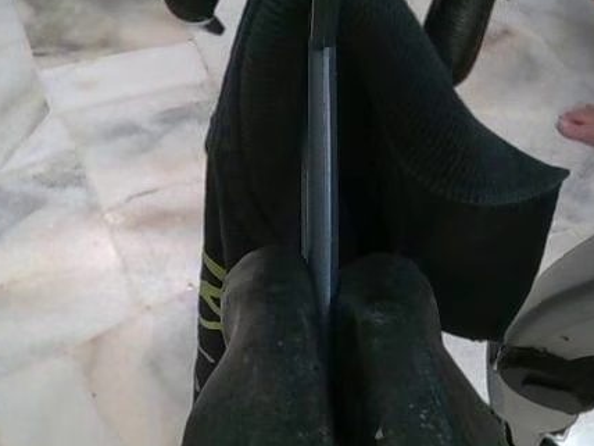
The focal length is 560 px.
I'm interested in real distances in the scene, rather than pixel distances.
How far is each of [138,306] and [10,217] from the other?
11.03 inches

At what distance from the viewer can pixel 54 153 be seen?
97.6 cm

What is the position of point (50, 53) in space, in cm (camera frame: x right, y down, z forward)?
(-48.2, -33.1, 109.1)

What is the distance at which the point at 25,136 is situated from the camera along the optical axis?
992mm

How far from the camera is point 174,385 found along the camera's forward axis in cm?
78.8

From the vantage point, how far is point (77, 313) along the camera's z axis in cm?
83.5

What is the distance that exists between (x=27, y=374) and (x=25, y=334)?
63mm

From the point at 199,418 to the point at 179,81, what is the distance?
1057mm

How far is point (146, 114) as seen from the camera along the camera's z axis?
1.022m

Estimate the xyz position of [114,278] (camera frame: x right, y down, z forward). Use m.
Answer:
(-0.288, 0.088, 0.866)

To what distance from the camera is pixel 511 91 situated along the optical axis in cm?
106.6

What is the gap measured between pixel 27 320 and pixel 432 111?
856 millimetres

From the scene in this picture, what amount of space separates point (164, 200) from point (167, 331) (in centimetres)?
23.0

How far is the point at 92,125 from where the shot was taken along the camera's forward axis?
100.7 cm

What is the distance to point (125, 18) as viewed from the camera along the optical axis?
1.137 meters

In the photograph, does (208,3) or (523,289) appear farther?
(208,3)

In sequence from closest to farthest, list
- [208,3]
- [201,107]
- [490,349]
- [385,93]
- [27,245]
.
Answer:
[385,93] → [208,3] → [490,349] → [27,245] → [201,107]

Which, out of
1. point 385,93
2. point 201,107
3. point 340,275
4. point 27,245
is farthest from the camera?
point 201,107

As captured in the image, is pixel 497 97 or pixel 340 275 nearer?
pixel 340 275

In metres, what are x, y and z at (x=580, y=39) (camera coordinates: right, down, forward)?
(0.557, -0.358, 1.134)

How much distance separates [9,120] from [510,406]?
951 millimetres

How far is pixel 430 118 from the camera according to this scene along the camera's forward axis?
0.371 feet

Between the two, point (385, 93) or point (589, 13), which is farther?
point (589, 13)
